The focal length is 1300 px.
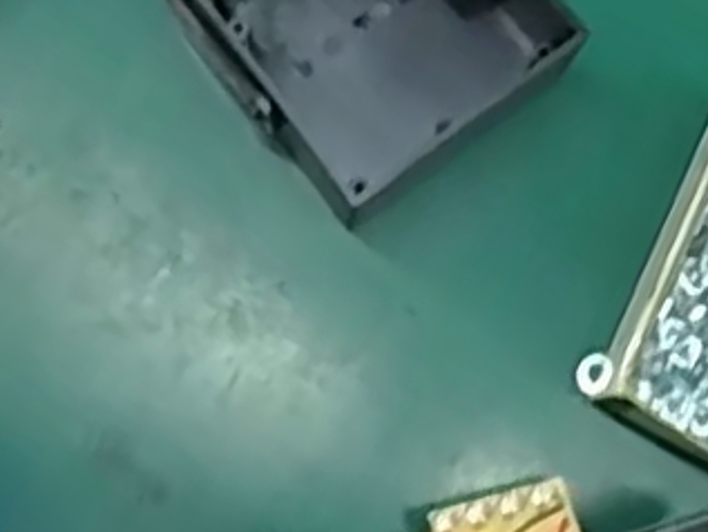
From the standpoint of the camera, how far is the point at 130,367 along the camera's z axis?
382 millimetres

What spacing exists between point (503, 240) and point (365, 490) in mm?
83

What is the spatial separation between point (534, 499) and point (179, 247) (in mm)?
125

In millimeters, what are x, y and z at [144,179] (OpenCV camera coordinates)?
(-63, -26, 391)

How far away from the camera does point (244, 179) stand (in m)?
0.39

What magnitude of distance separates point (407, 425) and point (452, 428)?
0.043ft

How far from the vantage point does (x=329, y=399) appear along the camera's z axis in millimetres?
384

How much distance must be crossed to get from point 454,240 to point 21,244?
127mm

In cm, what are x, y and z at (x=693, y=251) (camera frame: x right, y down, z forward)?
(10.0, -0.5, 38.4)

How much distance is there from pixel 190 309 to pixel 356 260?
51 millimetres

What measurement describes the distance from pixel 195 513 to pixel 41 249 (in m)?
0.09

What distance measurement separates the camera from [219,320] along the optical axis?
38.7 cm

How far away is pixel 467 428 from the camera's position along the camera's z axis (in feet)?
1.26

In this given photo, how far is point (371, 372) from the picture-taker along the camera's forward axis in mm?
385

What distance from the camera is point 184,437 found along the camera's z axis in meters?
0.38

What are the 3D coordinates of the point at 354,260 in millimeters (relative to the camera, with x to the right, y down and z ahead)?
(0, -2, 391)

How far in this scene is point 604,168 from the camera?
1.294 ft

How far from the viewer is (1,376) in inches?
14.89
